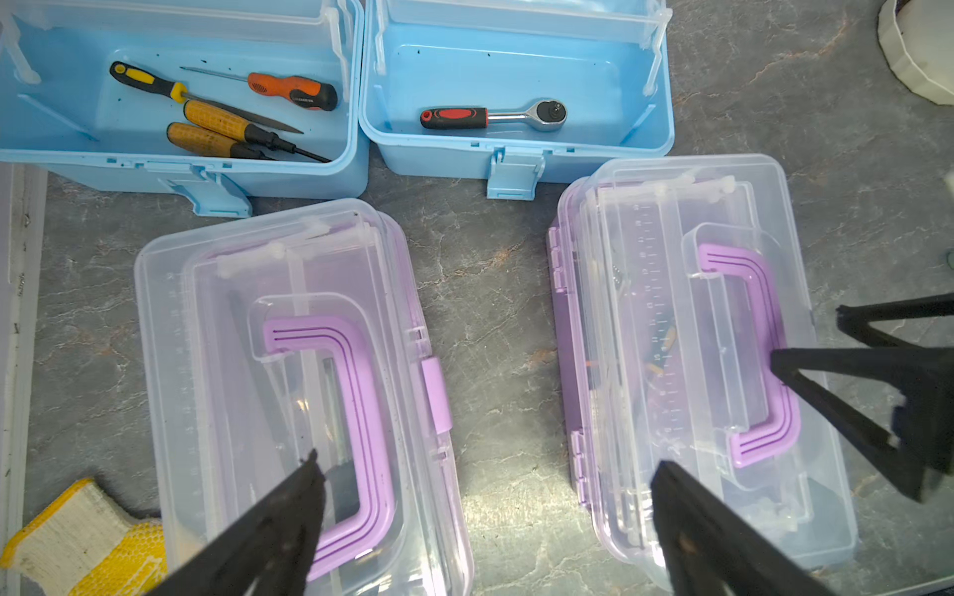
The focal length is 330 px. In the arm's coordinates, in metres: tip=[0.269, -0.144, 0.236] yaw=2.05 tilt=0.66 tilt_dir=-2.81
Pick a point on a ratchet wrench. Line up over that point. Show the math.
Ratchet wrench: pixel (495, 115)
Going straight down, the gripper lands at: (451, 396)
Offset right in the image ~ 0.041 m
Offset up in the image ~ 0.264 m
Image right, in the arm's axes = (cos(yaw), sin(yaw)) = (cos(2.05), sin(2.05)) = (-0.461, 0.887)
Image up, in the arm's axes = (-sin(yaw), cos(yaw)) = (-0.887, -0.461)
Move = offset right * image right + offset up * image up = 0.041 * (-0.461, 0.887) + 0.264 * (-0.887, -0.461) = (-0.253, -0.085) m
Target = tip + move = (0.269, -0.144) + (-0.253, -0.085) = (0.016, -0.229) m
Length of the move = sqrt((-0.253)**2 + (-0.085)**2) = 0.267 m
Already lined up (within 0.02 m)? 0.267 >= 0.02, so no
